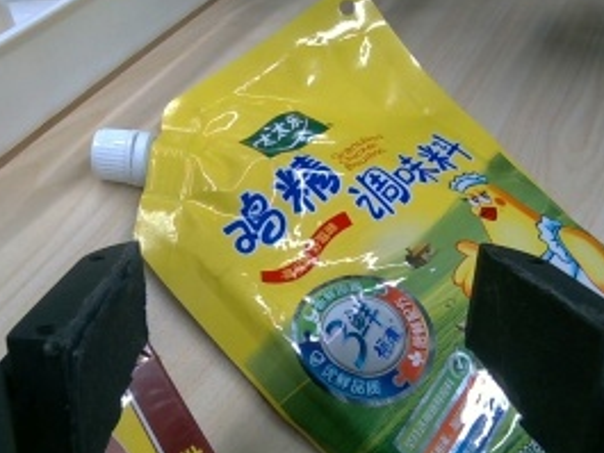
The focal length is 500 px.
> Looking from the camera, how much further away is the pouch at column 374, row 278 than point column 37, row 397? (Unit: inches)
4.0 in
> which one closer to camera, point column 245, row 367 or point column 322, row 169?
point column 245, row 367
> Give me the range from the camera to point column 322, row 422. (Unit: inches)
5.6 in
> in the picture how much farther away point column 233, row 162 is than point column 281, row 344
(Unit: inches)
1.5 in
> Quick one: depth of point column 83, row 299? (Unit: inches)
2.8 in
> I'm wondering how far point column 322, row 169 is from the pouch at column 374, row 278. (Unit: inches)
1.9 in
